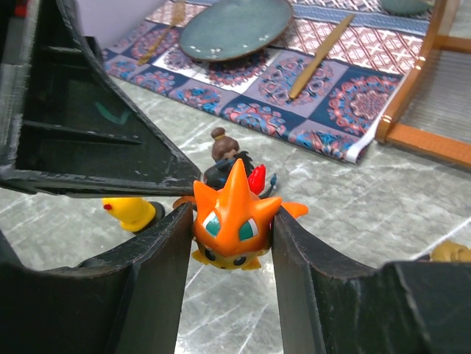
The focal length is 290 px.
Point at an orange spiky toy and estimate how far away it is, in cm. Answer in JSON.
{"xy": [232, 223], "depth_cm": 12.2}
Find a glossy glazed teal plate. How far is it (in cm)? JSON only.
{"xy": [232, 29], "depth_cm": 53.9}
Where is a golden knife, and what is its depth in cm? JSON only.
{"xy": [324, 48], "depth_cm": 44.8}
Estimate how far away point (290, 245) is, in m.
0.091
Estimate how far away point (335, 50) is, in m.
0.442
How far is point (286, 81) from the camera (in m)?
0.429
